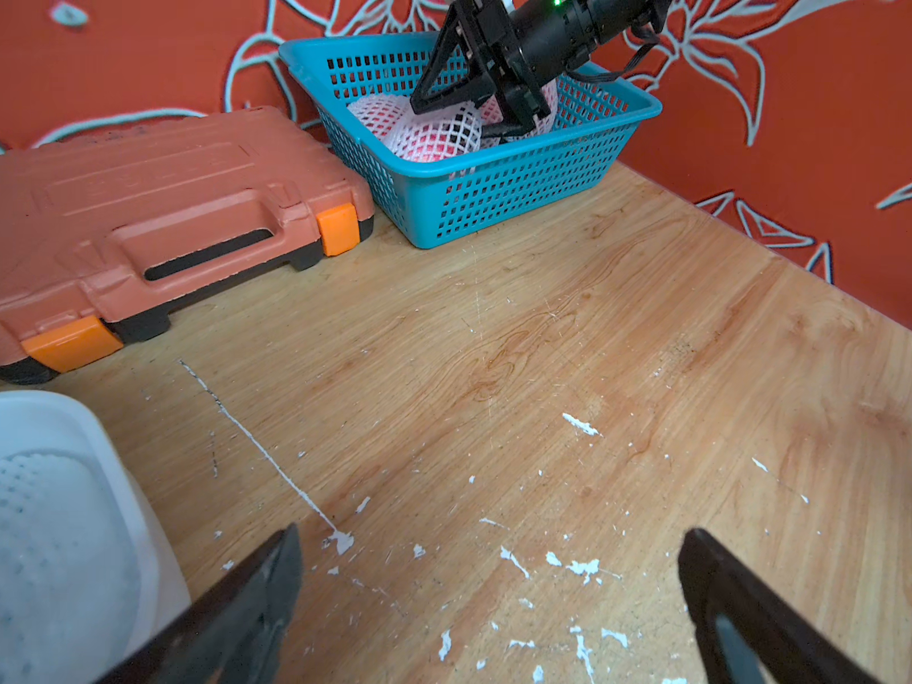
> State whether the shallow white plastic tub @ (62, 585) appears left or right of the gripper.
left
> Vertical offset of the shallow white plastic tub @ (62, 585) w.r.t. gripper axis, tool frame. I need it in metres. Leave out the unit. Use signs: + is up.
-0.101
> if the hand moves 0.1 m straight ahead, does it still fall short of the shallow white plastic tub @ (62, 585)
No
